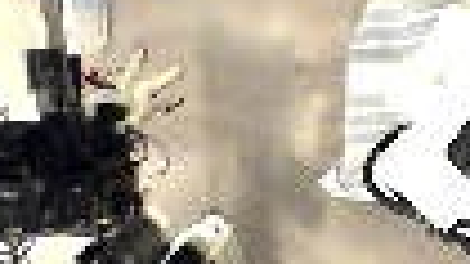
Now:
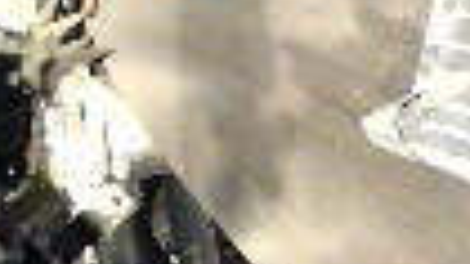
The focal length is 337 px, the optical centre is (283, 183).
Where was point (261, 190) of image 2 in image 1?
[269, 243]
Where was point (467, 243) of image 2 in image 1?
[417, 247]
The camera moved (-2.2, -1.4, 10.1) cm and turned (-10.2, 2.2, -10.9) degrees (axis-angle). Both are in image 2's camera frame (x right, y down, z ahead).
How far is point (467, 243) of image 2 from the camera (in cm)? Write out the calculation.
Match in image 1: (417, 247)
Lens distortion: too large to triangulate
Depth by eye ~ 21.4 cm
